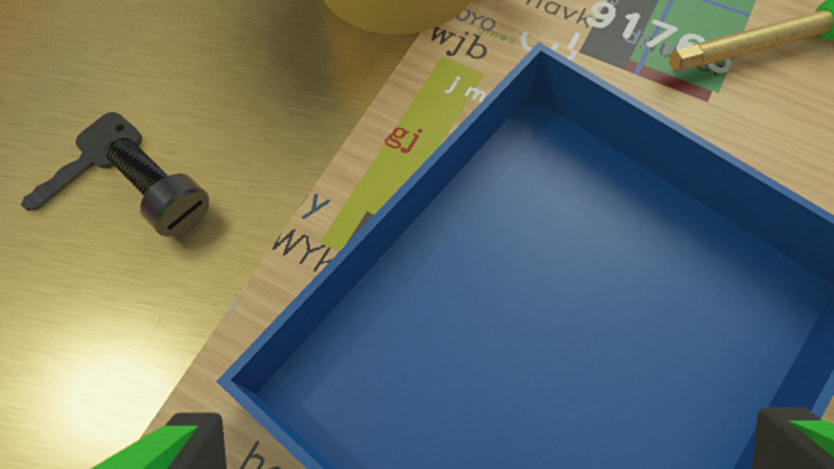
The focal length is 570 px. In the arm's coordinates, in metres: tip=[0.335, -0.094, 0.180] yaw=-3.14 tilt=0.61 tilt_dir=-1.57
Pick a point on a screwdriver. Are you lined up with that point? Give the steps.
Screwdriver: pixel (757, 39)
Going straight down, the gripper lands at: (458, 465)
Offset right in the picture: about 0.129 m
Offset up in the picture: about 0.164 m
Picture right, in the arm's axes = (cos(yaw), sin(yaw)) = (cos(-3.14), sin(-3.14)) = (-1.000, -0.002)
Picture up, in the arm's axes = (-sin(yaw), cos(yaw)) = (0.002, -1.000)
Move = offset right * picture right + offset up * picture up = 0.129 * (-1.000, -0.002) + 0.164 * (0.002, -1.000) = (-0.129, -0.164) m
Target = tip + move = (0.335, -0.094) + (-0.129, -0.164) = (0.206, -0.258) m
Length of the move = sqrt((-0.129)^2 + (-0.164)^2) = 0.209 m
Lined up (within 0.02 m)? 0.209 >= 0.02, so no
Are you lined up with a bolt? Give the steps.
Bolt: pixel (163, 196)
Going straight down, the gripper lands at: (458, 465)
Offset right in the picture: about -0.102 m
Offset up in the picture: about 0.088 m
Picture right, in the arm's axes = (cos(yaw), sin(yaw)) = (cos(-3.14), sin(-3.14)) = (-1.000, -0.002)
Picture up, in the arm's axes = (-sin(yaw), cos(yaw)) = (0.002, -1.000)
Move = offset right * picture right + offset up * picture up = -0.102 * (-1.000, -0.002) + 0.088 * (0.002, -1.000) = (0.102, -0.088) m
Target = tip + move = (0.335, -0.094) + (0.102, -0.088) = (0.437, -0.182) m
Length of the move = sqrt(0.102^2 + (-0.088)^2) = 0.135 m
Lined up (within 0.02 m)? 0.135 >= 0.02, so no
